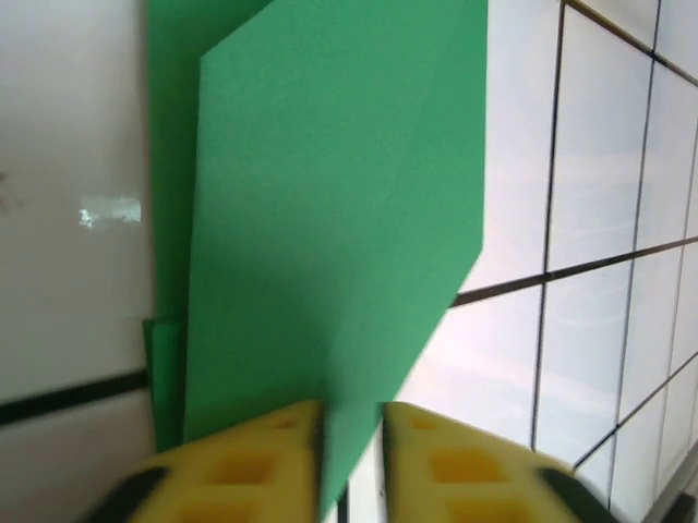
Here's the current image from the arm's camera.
Along the viewing direction, how far away is the spot at (70, 356)? Report lengths in centimetres. 6.7
How far off is the spot at (115, 22) from whoever took this picture? Report lengths in centimetres. 6.5
If you measured straight from the spot at (70, 356) to the spot at (115, 22) with a ruler, what would you get? Report lengths in centimetres. 5.2
Given the spot at (169, 467) and the spot at (376, 452), return the one farther from the camera. spot at (376, 452)
